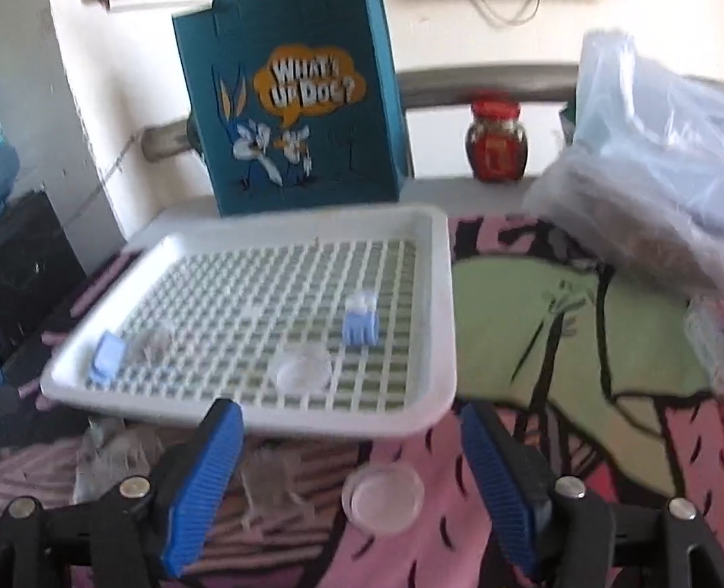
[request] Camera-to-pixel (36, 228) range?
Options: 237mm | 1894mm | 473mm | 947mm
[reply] 473mm
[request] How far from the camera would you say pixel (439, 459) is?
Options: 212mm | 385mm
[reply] 212mm
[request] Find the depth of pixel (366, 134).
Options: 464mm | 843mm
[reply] 464mm
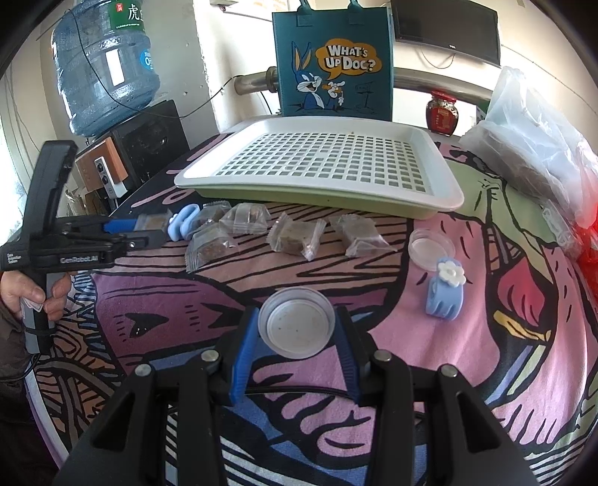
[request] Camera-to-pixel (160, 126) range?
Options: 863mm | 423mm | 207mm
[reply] 423mm
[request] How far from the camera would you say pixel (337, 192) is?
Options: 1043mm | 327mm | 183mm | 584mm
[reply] 183mm
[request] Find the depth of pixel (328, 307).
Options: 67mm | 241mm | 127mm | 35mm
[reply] 127mm
